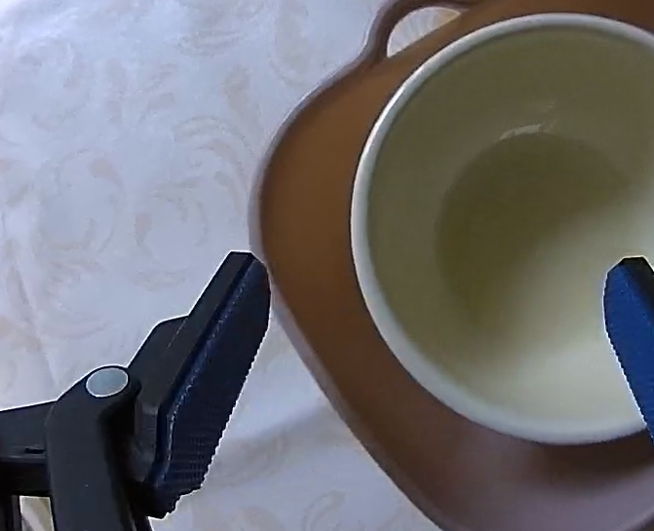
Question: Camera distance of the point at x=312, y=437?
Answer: approx. 22.3 centimetres

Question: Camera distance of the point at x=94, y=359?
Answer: approx. 23.7 centimetres

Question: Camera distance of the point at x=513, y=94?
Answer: approx. 13.8 centimetres

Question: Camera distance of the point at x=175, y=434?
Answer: approx. 8.2 centimetres

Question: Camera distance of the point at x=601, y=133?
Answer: approx. 14.0 centimetres

